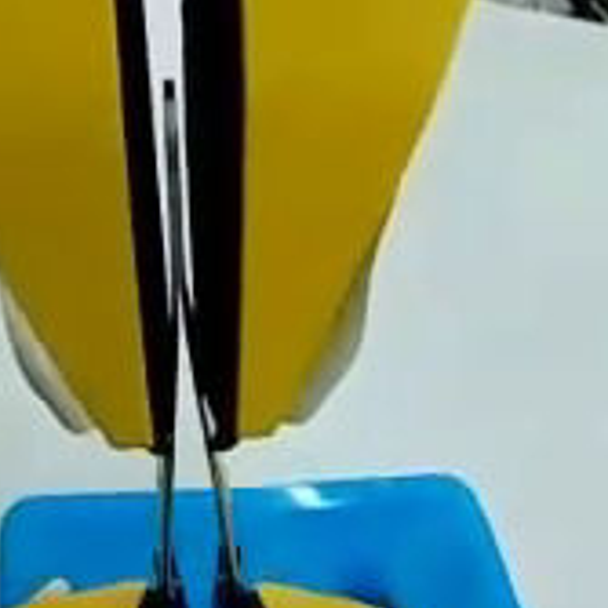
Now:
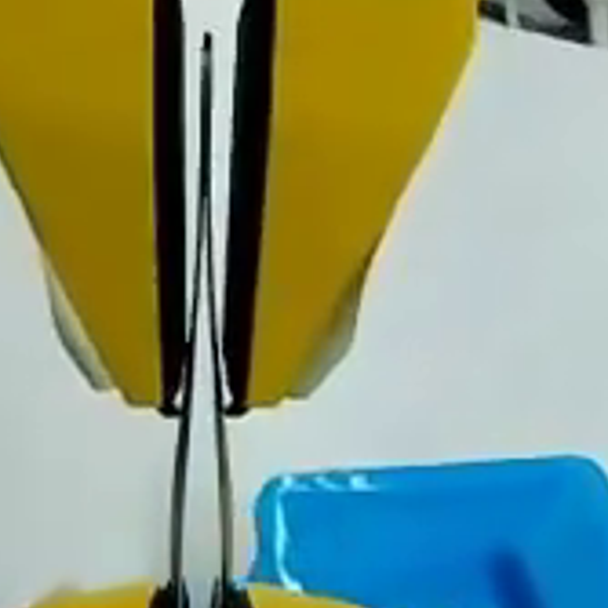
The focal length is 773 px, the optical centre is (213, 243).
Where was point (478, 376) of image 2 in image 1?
[370, 374]
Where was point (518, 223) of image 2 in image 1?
[440, 199]
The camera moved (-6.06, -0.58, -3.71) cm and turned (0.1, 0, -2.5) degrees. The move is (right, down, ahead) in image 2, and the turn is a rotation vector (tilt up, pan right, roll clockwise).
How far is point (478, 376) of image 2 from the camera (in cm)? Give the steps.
Same point in image 1: (370, 374)
Lens distortion: too large to triangulate
Estimated depth ≈ 33.1 cm
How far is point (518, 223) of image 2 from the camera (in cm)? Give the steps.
Same point in image 1: (440, 199)
Lens distortion: too large to triangulate
Estimated depth ≈ 44.2 cm
